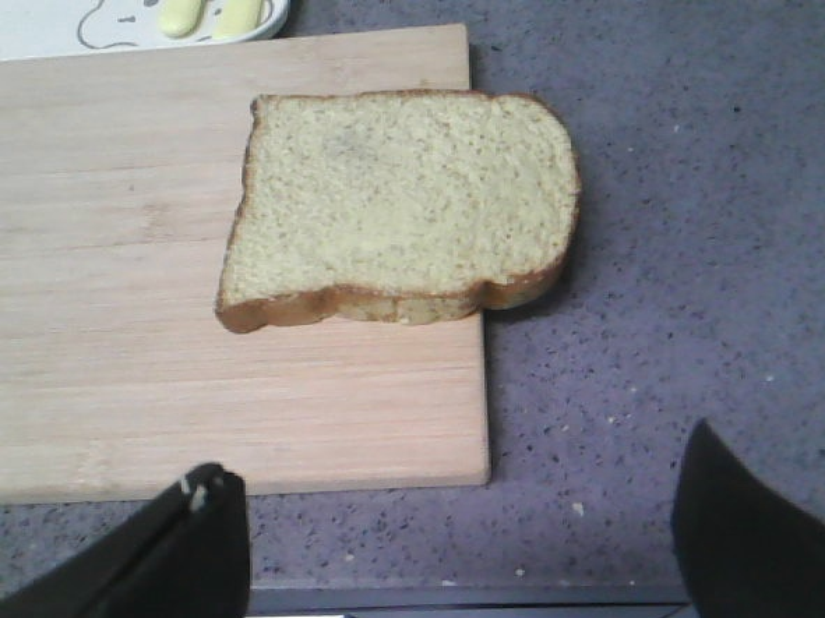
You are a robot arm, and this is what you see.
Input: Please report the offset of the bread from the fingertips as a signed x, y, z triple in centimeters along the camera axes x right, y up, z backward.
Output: (-1.8, 7.8, -16.2)
